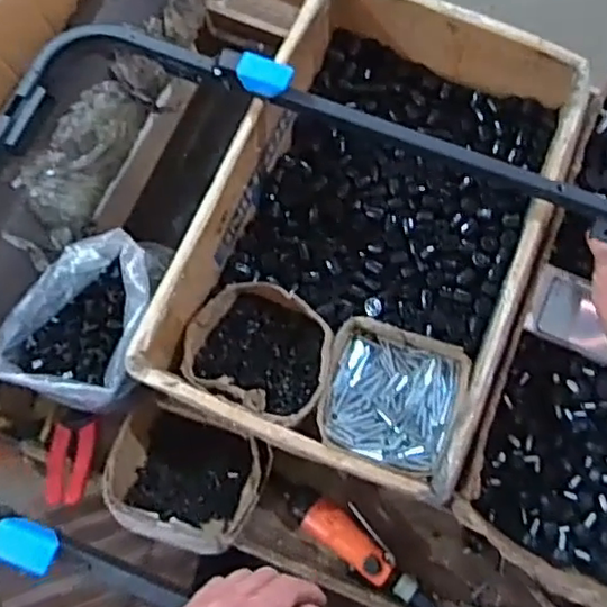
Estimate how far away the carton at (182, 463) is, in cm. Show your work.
Edge pixels: (110, 447), (255, 505)
True size ~ 17.7 cm
Size in pixels = sqrt((255 - 110)**2 + (505 - 447)**2) = 156 px
Focal length ~ 710 px
Distance from the camera = focal length * true size / size in pixels = 710 * 17.7 / 156 = 80.6 cm
